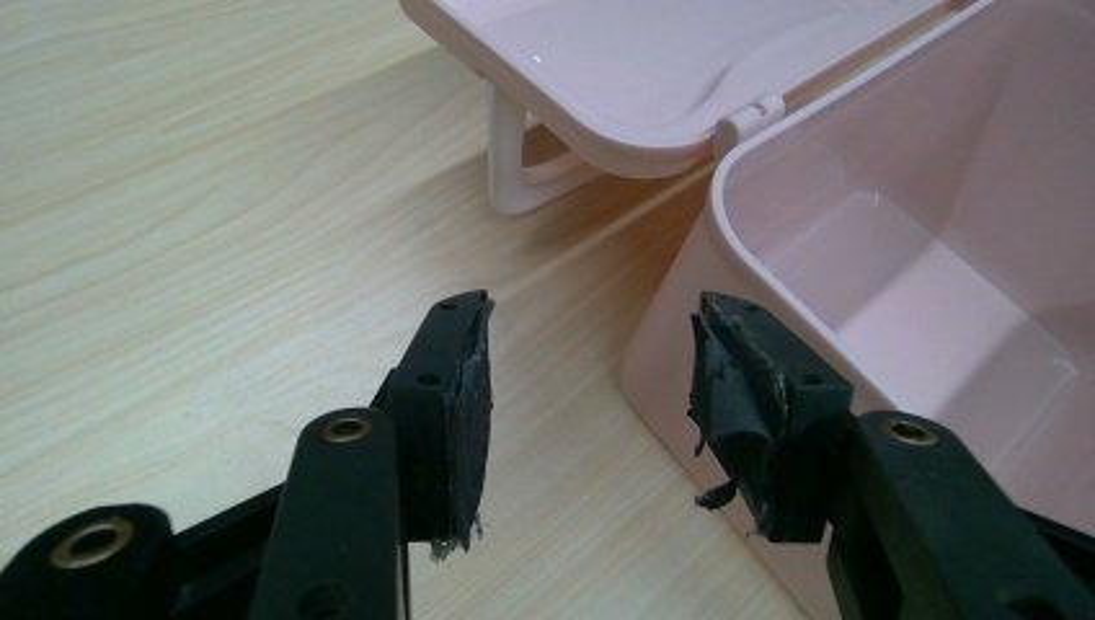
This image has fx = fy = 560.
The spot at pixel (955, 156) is 4.4 centimeters above the table.
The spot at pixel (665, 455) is 0.0 centimeters above the table.
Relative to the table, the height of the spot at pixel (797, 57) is 10.7 centimeters.
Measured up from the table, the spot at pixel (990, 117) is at 6.7 centimeters.
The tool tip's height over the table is 13.0 centimeters.
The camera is 23.3 centimeters above the table.
